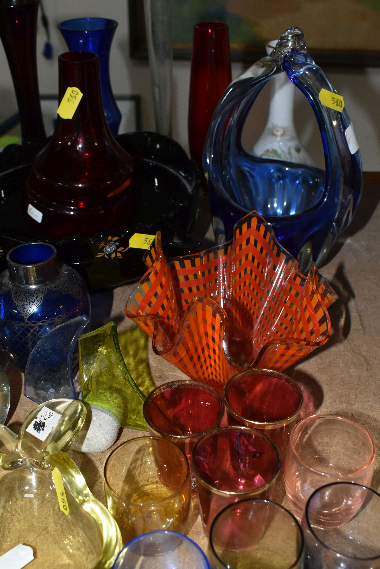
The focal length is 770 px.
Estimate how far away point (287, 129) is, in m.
0.973
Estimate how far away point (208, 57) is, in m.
0.980
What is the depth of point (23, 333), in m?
0.719
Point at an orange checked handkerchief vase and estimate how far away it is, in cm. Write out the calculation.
Pixel: (231, 305)
Opposite edges: (125, 309), (337, 297)
Size in pixels = sqrt((337 - 125)^2 + (309 - 297)^2) = 212 px
Physical size ≈ 20.6 cm
Distance from the camera = focal length * physical size / size in pixels = 770 * 20.6 / 212 = 74.8 cm
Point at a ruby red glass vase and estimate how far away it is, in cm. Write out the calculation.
Pixel: (79, 164)
Opposite edges: (74, 234), (88, 51)
Size in pixels = sqrt((88 - 74)^2 + (234 - 51)^2) = 184 px
Physical size ≈ 19.2 cm
Distance from the camera = focal length * physical size / size in pixels = 770 * 19.2 / 184 = 80.3 cm
